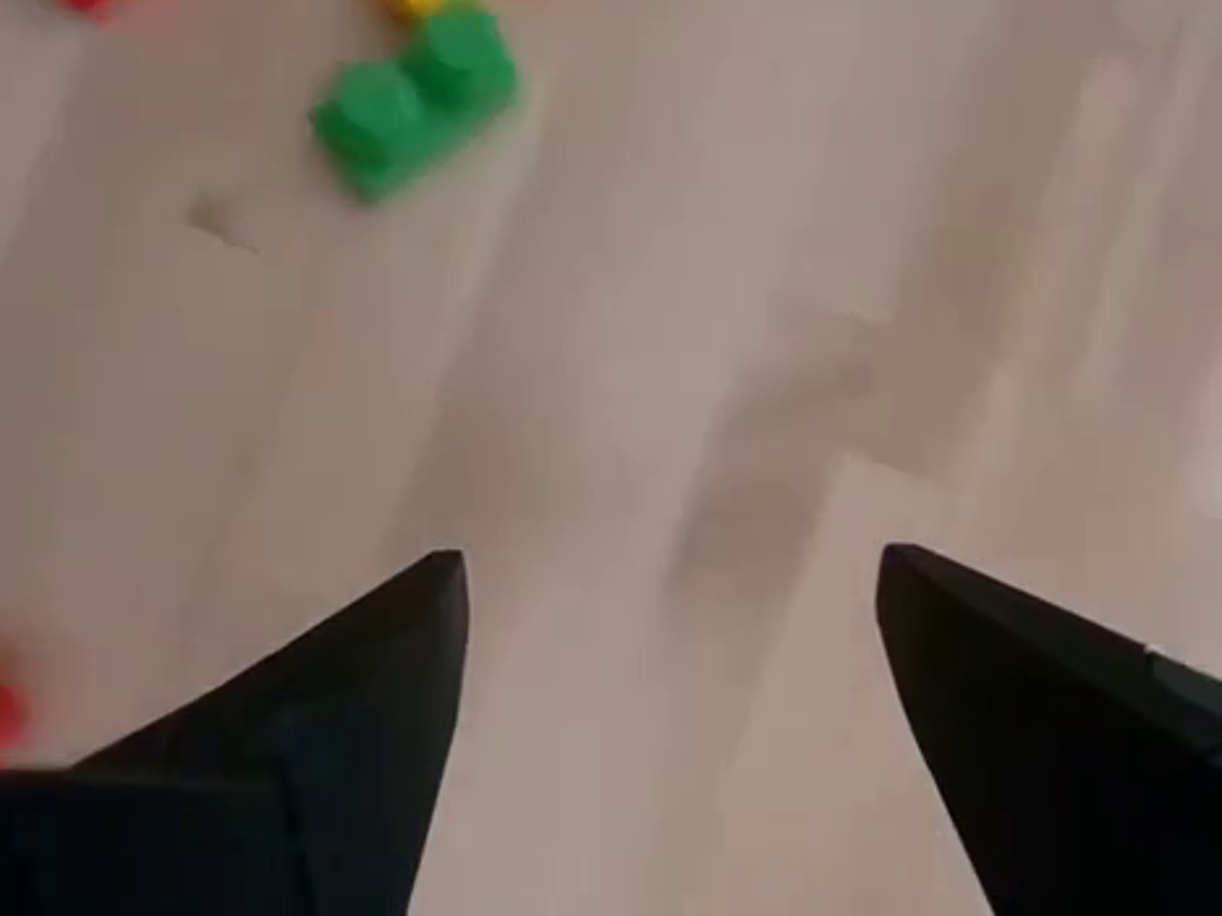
Q: Longest side of the green brick at (409,105) — how long, in metres? A rough figure will do. Number only.
A: 0.06
Q: In this picture, how far from the camera is the green brick at (409,105), in metres? A rough figure will do. Number only.
A: 0.25
